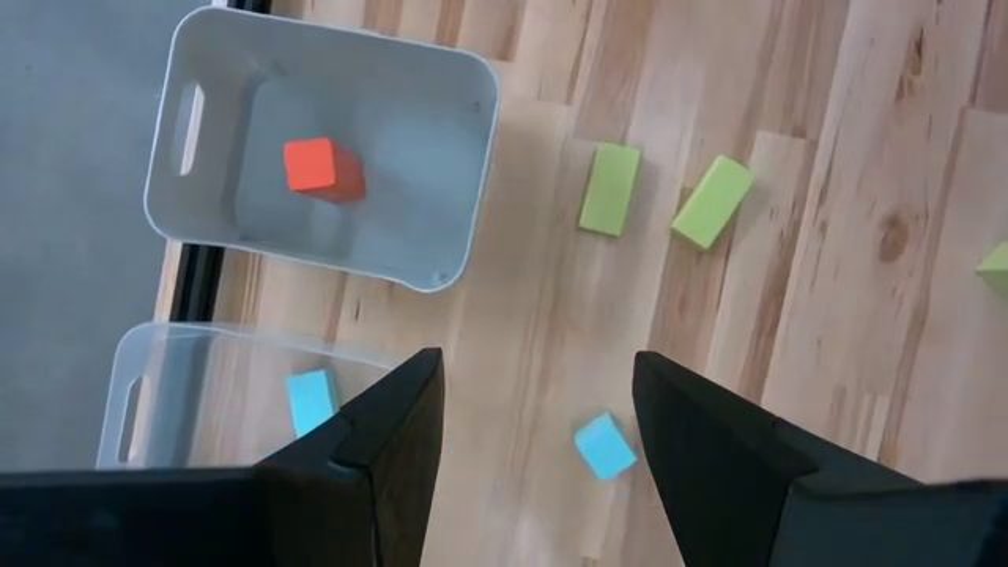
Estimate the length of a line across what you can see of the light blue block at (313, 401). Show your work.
Real span ≈ 3.2 cm
Edge pixels: (291, 406), (336, 398)
Apparent span = √((336 - 291)² + (406 - 398)²) = 46 px
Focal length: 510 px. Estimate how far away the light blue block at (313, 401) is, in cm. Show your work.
Distance from the camera = focal length · real span / apparent span = 510 · 3.2 / 46 = 35.5 cm
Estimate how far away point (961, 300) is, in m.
0.349
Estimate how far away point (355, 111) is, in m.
0.359
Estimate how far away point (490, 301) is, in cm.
36.4
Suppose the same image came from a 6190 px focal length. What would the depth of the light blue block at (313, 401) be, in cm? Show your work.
Distance from the camera = focal length · real span / apparent span = 6190 · 3.2 / 46 = 430.6 cm
